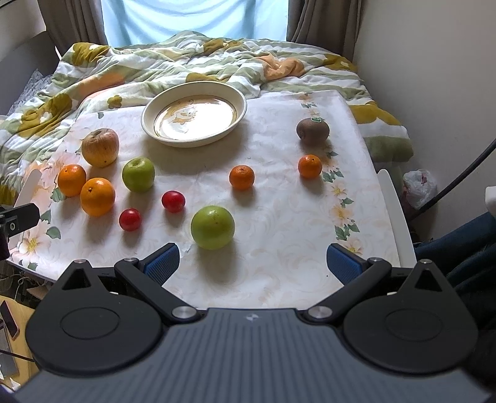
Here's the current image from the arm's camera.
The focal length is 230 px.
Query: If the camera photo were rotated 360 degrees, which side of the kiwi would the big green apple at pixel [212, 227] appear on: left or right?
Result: left
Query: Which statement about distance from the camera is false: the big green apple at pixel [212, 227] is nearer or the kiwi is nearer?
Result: the kiwi is nearer
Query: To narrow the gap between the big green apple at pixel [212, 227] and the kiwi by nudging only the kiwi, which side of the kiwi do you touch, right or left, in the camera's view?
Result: right
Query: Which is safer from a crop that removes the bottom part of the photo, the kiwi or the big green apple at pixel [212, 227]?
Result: the kiwi
